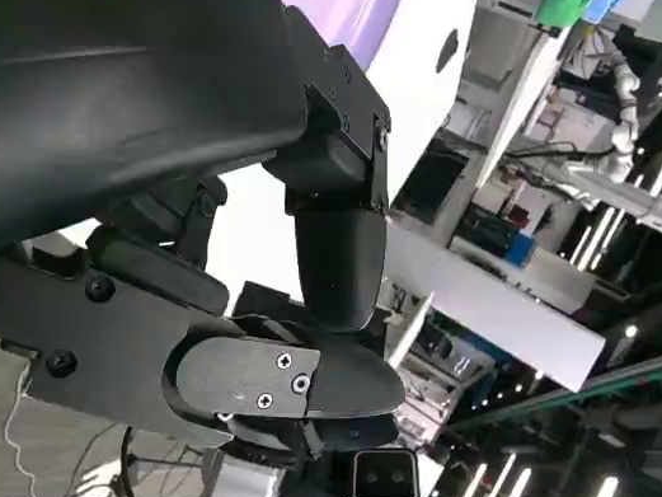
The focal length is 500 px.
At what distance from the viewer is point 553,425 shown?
4700mm

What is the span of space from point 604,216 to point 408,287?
9.704 feet

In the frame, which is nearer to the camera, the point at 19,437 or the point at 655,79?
the point at 19,437

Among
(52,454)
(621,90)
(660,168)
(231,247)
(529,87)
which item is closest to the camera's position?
(231,247)

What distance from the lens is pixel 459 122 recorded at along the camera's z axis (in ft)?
8.69

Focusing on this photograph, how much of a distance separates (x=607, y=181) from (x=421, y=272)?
1.14 meters

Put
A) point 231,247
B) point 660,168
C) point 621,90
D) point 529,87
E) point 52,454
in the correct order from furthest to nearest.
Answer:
point 660,168
point 621,90
point 52,454
point 529,87
point 231,247

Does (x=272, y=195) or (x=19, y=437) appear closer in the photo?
(x=272, y=195)

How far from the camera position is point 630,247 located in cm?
483.1

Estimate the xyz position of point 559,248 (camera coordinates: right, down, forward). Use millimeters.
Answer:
(2297, 2, 5095)

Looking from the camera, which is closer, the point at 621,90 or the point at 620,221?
the point at 621,90

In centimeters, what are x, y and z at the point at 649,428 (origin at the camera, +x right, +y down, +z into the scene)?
(230.6, 131.1, 359.8)

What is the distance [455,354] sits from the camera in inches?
197.68

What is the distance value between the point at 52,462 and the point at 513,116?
1767 mm

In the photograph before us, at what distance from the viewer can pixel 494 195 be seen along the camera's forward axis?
5252 millimetres

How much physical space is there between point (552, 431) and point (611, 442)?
851 millimetres

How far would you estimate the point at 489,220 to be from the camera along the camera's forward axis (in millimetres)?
5192

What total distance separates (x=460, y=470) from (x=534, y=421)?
33.59 inches

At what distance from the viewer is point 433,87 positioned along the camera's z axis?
2.295 feet

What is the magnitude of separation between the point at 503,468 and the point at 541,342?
248.6 cm

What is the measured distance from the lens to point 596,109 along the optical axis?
8.654 feet

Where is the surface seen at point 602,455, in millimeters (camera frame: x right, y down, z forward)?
(2184, 1672, 3980)

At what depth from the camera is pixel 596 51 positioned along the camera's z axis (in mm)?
2343
